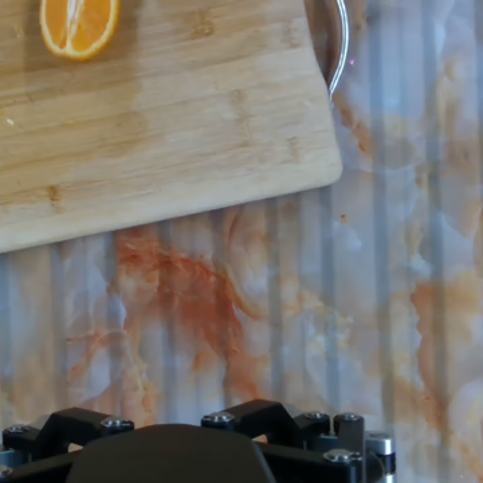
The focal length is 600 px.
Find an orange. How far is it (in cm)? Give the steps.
Location: (94, 24)
Endpoints: (42, 30), (114, 30)
Apparent size = 114 - 42 = 72 px
Real size ≈ 4.8 cm
Depth = focal length * real size / apparent size = 600 * 4.8 / 72 = 40.0 cm
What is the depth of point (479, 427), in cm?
45.3
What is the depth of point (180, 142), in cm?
42.8
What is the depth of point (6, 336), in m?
0.44
